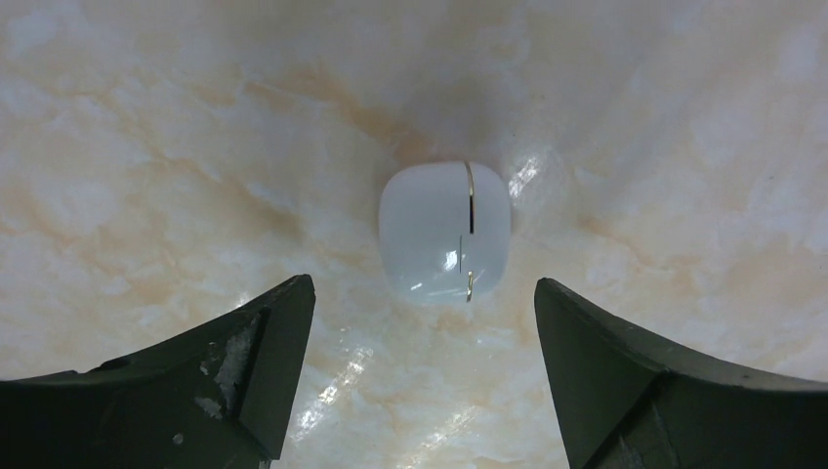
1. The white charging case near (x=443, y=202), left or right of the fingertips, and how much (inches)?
right: 0.3 inches
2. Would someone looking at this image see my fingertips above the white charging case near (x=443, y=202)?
no
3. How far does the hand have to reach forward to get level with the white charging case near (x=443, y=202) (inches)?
0.5 inches
